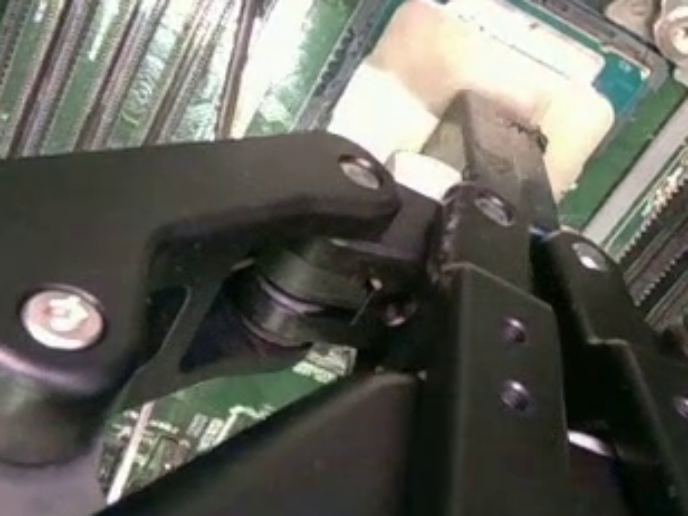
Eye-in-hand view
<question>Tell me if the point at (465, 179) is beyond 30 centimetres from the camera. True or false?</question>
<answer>false</answer>
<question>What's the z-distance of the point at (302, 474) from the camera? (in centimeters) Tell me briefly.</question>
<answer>Somewhere near 7.4 centimetres.</answer>
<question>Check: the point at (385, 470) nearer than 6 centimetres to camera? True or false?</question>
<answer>false</answer>
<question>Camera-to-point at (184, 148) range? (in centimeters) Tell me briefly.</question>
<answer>Somewhere near 10.2 centimetres.</answer>
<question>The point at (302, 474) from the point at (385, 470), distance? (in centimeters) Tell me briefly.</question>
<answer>Around 0.8 centimetres, point to point.</answer>
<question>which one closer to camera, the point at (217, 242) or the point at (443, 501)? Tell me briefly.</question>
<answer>Going with the point at (443, 501).</answer>
